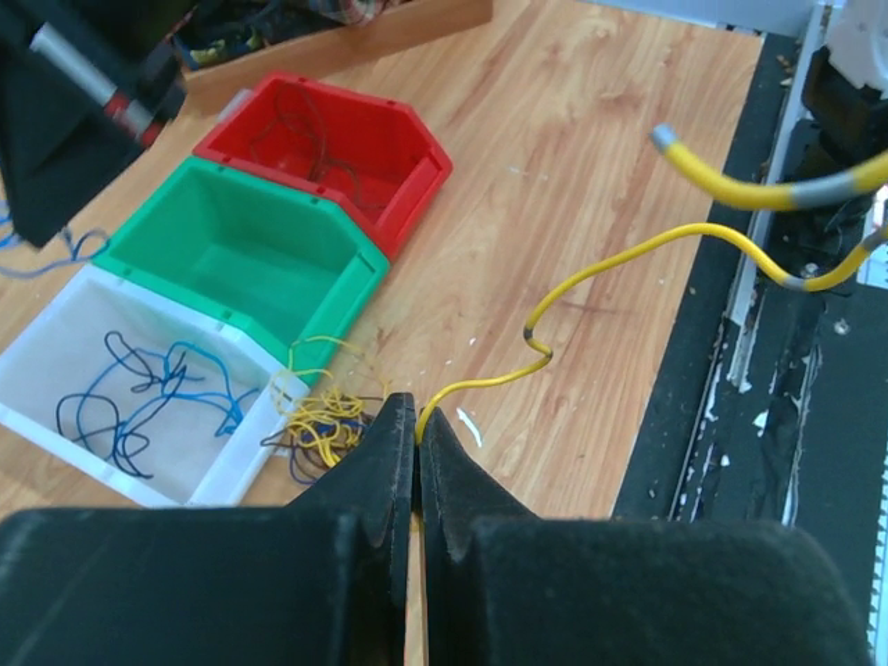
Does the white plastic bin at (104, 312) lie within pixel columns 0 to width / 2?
Yes.
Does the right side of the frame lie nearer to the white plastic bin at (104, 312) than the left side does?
No.
